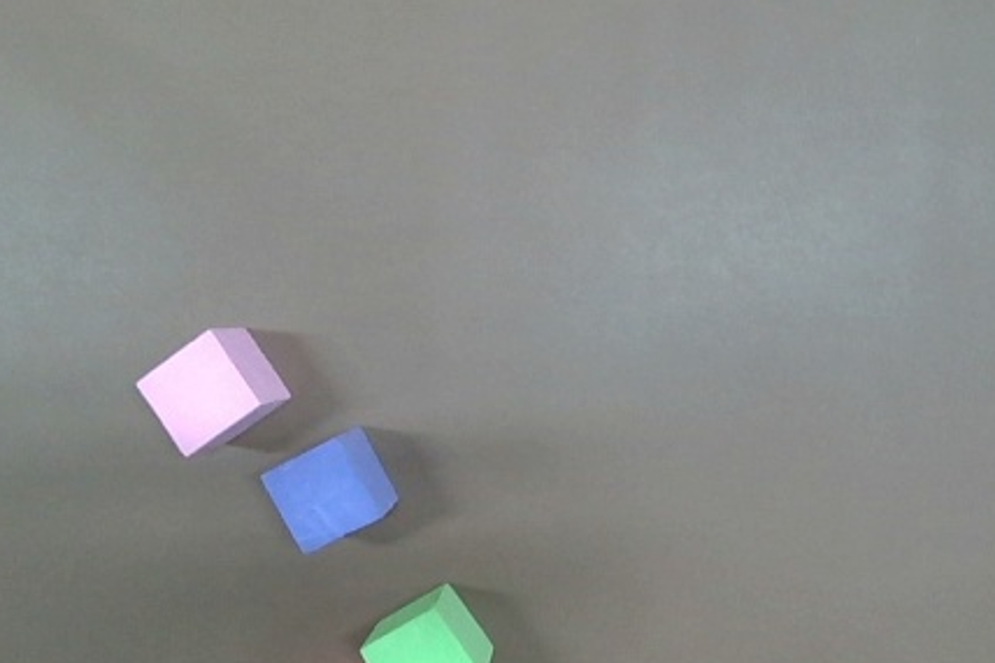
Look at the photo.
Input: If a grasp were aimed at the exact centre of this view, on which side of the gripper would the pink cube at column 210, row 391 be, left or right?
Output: left
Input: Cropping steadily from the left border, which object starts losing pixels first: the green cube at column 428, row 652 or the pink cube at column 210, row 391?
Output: the pink cube
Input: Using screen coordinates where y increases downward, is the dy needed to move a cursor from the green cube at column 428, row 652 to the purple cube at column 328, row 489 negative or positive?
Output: negative
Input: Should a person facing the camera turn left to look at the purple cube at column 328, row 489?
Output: no
